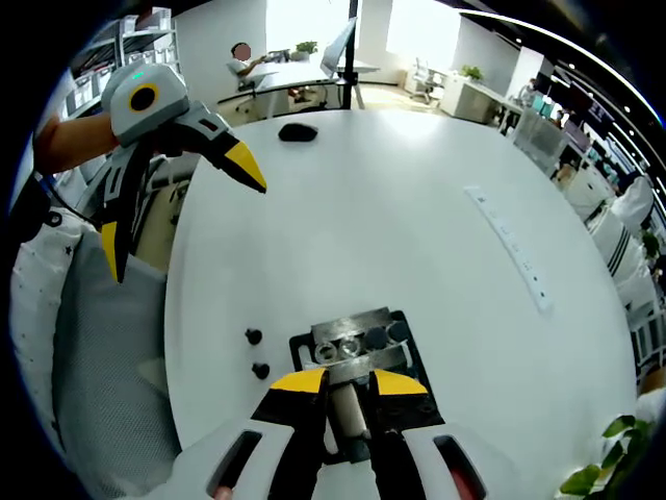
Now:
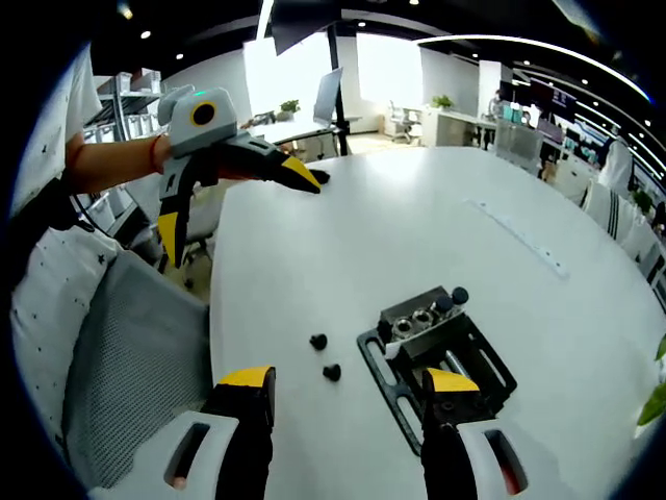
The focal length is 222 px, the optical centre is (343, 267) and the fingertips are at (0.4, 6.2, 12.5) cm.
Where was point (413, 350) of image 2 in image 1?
[333, 377]
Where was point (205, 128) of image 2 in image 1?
[145, 113]
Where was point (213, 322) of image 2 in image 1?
[169, 297]
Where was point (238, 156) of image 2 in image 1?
[189, 137]
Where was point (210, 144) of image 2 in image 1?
[157, 126]
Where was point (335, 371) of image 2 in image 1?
[263, 370]
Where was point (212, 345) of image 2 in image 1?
[166, 324]
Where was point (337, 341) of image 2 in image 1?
[271, 339]
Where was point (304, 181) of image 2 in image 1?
[247, 177]
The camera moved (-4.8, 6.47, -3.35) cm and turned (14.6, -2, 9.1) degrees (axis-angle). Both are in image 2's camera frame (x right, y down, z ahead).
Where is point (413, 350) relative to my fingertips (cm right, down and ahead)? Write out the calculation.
Match in image 1: (333, 377)
Lens distortion: small
With the camera's turn undone = (333, 377) rotated by (-14.6, 2, -9.1) degrees = (365, 459)
Parallax in y = 459 − 350 = 109 px
Pixels from centre = 459 − 267 = 192 px
Depth = (focal length × move down − pixels from centre × move ahead) ÷ parallax = (222 × 6.47 − 192 × (-3.35)) ÷ 109 = (1436.34 − (-643.2)) ÷ 109 = 2079.54 ÷ 109 = 19.1 cm
Right of the camera ≈ 6.5 cm
Down from the camera ≈ 7.8 cm
Offset = (right, down, depth) − fingertips = (6.5, 7.8, 19.1) − (0.4, 6.2, 12.5) = (6.1, 1.6, 6.6) cm
Between the fingers? no
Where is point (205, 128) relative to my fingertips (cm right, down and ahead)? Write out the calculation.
Match in image 1: (145, 113)
Lens distortion: too large to triangulate
Estimated depth ≈ 15.8 cm
Right of the camera ≈ -14.0 cm
Down from the camera ≈ -14.0 cm
Offset = (right, down, depth) − fingertips = (-14.0, -14.0, 15.8) − (0.4, 6.2, 12.5) = (-14.4, -20.2, 3.3) cm
Between the fingers? no
